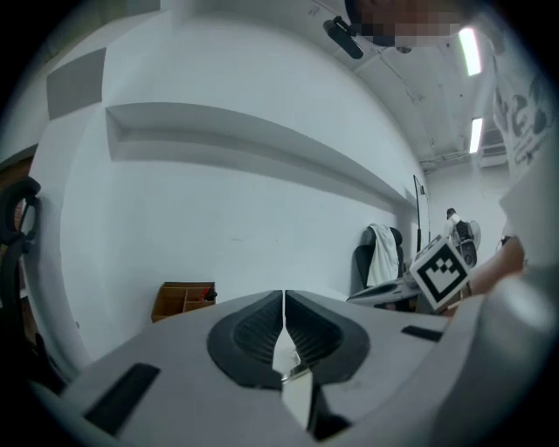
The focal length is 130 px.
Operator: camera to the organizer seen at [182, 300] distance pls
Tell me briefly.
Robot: Maybe 33.6cm.
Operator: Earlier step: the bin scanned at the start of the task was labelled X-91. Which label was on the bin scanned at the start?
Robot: The bin scanned at the start was labelled X-91.
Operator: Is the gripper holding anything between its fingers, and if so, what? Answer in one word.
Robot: Nothing
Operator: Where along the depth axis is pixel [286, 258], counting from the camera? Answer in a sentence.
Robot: The depth is 59.5cm.
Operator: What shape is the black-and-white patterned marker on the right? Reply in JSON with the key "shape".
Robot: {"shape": "square"}
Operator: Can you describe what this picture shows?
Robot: A wide-angle view over a pale tabletop shows dark gripper fingers in front, a brown compartmented box near a white wall, and a person at the right by a chair with a light cloth draped over it.
